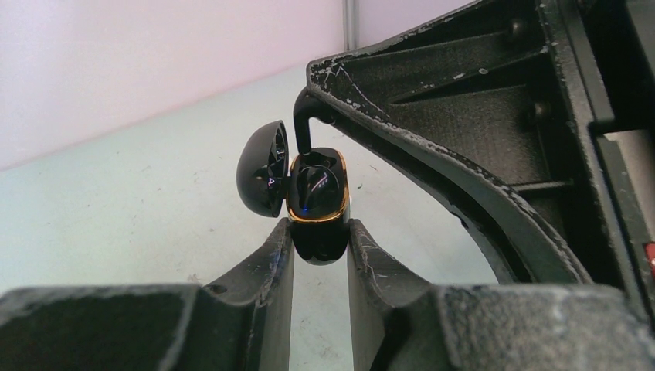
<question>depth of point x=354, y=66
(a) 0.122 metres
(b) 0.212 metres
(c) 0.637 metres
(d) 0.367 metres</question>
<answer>a</answer>
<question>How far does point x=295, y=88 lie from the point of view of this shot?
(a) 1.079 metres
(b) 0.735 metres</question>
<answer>b</answer>
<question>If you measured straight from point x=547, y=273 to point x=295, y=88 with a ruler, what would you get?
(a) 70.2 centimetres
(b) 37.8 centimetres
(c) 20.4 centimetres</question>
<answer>a</answer>
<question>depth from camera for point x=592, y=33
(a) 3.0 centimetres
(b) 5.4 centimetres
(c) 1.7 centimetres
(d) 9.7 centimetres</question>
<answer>d</answer>
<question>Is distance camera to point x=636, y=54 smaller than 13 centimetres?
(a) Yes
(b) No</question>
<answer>a</answer>
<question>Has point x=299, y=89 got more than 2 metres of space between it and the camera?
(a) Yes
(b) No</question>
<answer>b</answer>
